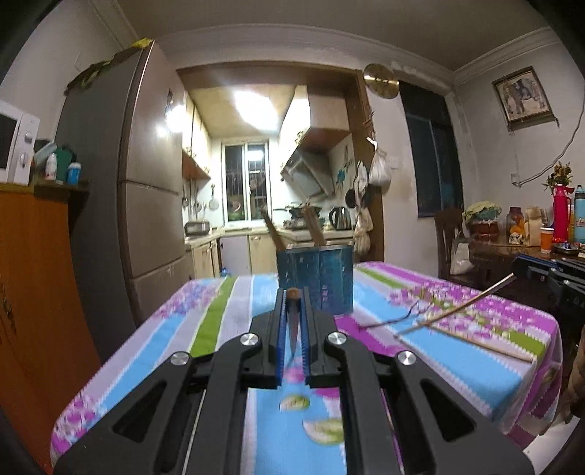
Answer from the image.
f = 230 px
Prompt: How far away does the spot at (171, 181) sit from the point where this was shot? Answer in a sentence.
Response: Along the camera's viewing axis, the spot at (171, 181) is 1.00 meters out.

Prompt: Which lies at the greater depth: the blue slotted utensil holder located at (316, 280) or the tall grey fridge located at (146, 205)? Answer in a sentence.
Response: Checking the blue slotted utensil holder located at (316, 280) against the tall grey fridge located at (146, 205), the farther from the camera turns out to be the tall grey fridge.

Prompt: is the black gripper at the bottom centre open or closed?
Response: It's nearly closed, with only a narrow gap between the jaws where a thin wooden piece shows.

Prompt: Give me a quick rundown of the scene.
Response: A table with a striped floral cloth fills the foreground, with a blue holder standing on it. A tall grey fridge is on the left, and a kitchen with a window, counter and range hood shows through a doorway behind. On the right there's a side table with bottles and jars, and a framed picture on the wall.

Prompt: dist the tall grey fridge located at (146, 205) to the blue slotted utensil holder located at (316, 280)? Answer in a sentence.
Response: The estimated distance from the blue slotted utensil holder located at (316, 280) to the tall grey fridge located at (146, 205) is 0.75 meters.

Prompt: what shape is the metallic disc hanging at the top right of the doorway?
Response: It's round.

